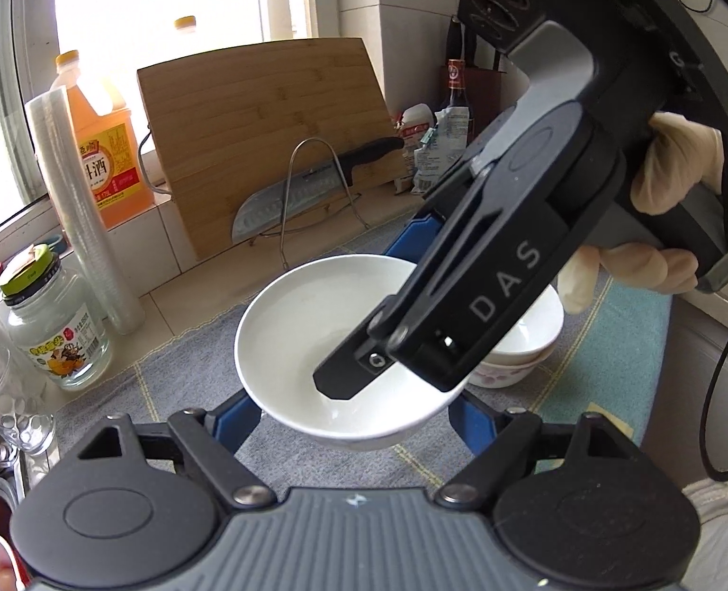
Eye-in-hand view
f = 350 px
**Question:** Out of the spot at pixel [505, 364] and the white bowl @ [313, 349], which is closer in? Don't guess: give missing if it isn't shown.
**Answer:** white bowl @ [313, 349]

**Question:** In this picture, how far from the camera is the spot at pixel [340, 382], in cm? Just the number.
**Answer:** 12.2

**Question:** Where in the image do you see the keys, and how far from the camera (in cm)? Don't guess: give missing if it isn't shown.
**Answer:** missing

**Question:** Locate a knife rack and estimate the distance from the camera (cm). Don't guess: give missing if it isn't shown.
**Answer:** [286, 198], 41.4 cm

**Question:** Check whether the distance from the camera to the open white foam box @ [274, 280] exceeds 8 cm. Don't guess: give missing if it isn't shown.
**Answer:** missing

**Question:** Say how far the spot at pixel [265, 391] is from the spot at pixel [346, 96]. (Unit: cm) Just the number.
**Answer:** 46.7

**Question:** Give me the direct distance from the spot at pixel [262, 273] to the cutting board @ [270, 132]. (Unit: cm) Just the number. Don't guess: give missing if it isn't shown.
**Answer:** 18.3

